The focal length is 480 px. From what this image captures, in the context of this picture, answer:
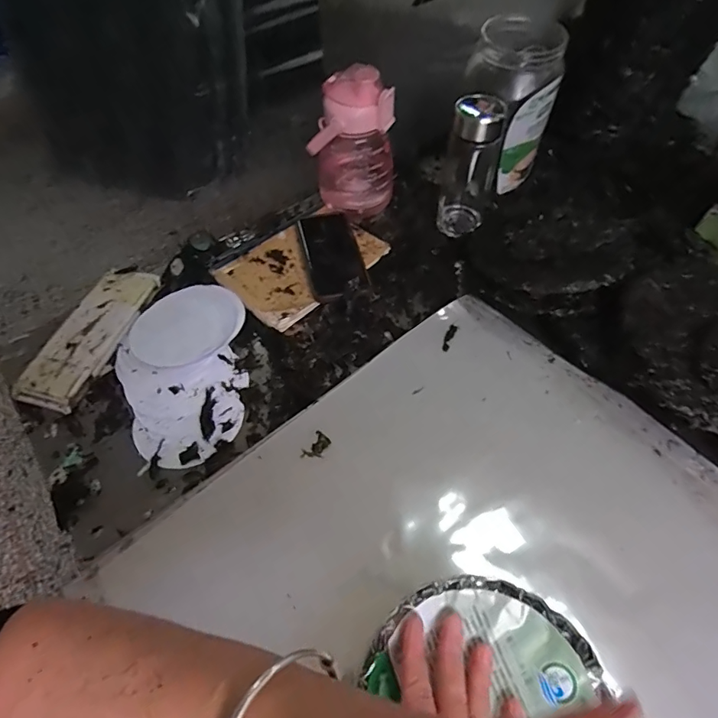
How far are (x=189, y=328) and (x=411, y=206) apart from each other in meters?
0.384

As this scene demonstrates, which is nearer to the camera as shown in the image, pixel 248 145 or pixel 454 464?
pixel 454 464

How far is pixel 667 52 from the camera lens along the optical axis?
667mm

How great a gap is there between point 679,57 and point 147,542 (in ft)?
3.036

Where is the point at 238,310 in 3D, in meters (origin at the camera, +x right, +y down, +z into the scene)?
(-0.153, -0.061, 0.601)

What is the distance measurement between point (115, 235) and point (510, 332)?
4.955ft

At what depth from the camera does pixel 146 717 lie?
0.197 m

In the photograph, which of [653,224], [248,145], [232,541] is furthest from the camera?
[248,145]

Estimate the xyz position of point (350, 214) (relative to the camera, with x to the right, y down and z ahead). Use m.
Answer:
(-0.013, -0.216, 0.709)

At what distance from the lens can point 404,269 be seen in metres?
0.647

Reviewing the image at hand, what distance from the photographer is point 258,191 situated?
69.93 inches

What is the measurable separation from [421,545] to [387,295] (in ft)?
1.032

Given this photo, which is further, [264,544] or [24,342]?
[24,342]

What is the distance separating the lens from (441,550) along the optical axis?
1.420ft

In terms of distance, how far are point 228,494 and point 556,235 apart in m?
0.476

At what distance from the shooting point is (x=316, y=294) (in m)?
0.624

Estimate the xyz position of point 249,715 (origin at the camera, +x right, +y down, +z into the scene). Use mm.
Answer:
(-41, 132, 178)

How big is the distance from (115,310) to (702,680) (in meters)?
0.687

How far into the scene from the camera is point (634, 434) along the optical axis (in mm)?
485

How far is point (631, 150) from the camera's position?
76.9 centimetres

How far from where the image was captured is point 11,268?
152.7 cm

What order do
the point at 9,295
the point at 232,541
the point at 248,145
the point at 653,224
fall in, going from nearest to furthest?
the point at 232,541, the point at 653,224, the point at 9,295, the point at 248,145

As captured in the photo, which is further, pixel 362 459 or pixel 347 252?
pixel 347 252
